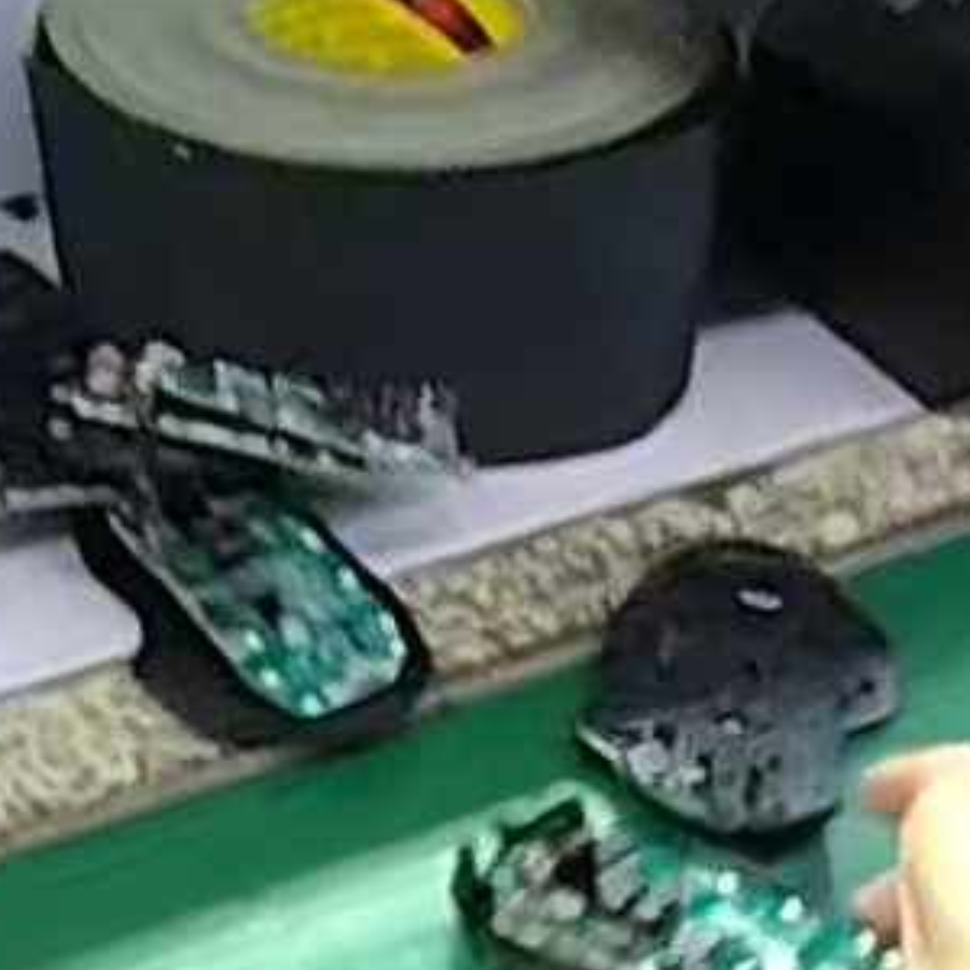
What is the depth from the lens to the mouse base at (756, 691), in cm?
61.4
